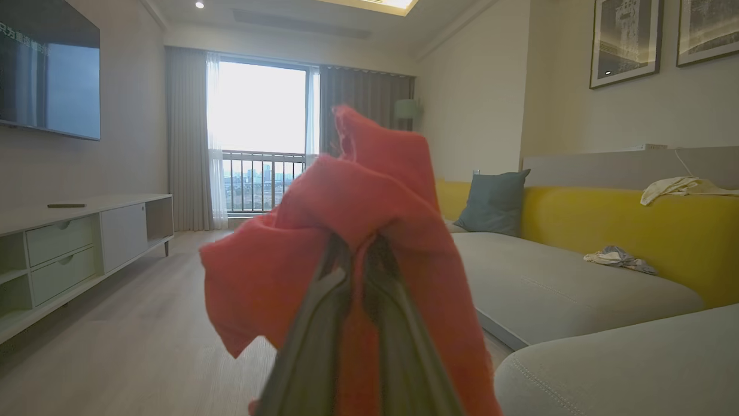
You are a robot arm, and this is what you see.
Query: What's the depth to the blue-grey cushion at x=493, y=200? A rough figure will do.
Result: 192 centimetres
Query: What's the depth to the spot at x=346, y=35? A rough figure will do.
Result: 354 centimetres
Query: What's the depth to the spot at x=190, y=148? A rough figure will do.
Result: 315 centimetres
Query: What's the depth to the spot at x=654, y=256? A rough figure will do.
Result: 115 centimetres
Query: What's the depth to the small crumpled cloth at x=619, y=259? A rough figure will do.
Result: 114 centimetres
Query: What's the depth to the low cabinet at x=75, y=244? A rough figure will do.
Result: 118 centimetres
